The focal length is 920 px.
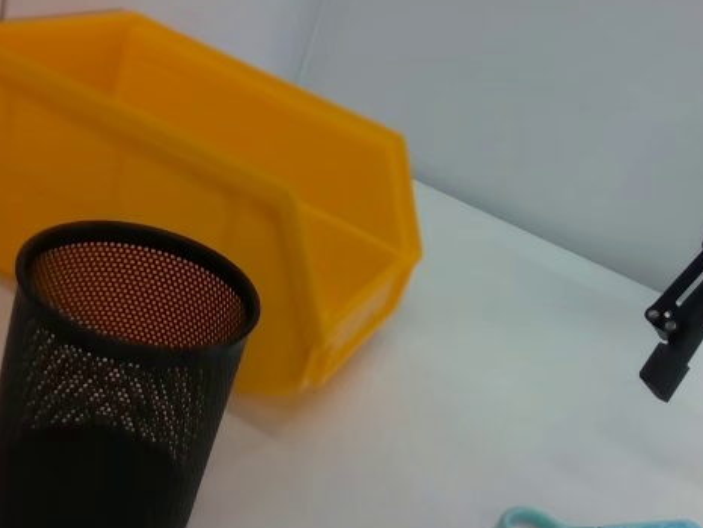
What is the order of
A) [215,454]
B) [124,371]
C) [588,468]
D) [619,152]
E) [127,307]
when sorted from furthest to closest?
[619,152] > [588,468] > [215,454] > [127,307] > [124,371]

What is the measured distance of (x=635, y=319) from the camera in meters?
0.706

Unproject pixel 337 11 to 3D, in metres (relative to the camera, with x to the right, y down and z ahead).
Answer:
(-0.012, -0.226, 0.831)

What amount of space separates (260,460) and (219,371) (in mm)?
123

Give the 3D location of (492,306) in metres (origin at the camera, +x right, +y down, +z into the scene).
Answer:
(0.099, 0.030, 0.647)

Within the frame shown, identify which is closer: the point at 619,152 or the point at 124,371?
the point at 124,371

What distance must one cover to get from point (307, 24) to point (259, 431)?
48.3cm

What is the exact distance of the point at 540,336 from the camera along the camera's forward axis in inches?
24.77

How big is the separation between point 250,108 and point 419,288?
0.184 m

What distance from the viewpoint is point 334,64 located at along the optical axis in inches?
33.47

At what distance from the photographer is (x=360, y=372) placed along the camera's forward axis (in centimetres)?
51.3

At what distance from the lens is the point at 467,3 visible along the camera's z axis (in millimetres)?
786

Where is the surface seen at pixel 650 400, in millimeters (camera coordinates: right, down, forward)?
(194, 88, 594)

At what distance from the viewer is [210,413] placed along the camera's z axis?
323mm

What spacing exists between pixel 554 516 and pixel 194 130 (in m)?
0.293

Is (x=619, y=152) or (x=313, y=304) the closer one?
(x=313, y=304)

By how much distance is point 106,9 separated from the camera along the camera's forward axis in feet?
1.751

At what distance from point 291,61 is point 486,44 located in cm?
17.3

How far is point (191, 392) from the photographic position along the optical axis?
30.4cm

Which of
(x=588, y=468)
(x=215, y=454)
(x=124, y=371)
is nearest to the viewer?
(x=124, y=371)

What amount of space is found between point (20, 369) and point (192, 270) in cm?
7.7

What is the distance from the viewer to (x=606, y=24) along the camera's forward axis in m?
0.751
